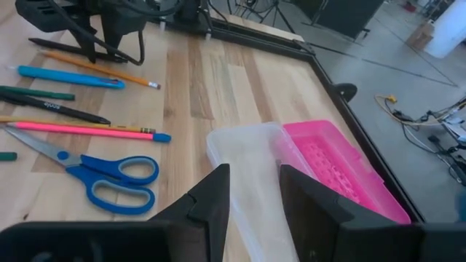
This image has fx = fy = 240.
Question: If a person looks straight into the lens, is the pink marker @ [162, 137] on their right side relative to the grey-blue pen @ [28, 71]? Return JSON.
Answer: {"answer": "no"}

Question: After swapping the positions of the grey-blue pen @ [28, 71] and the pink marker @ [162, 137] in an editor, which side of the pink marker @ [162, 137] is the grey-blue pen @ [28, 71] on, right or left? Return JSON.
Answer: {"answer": "right"}

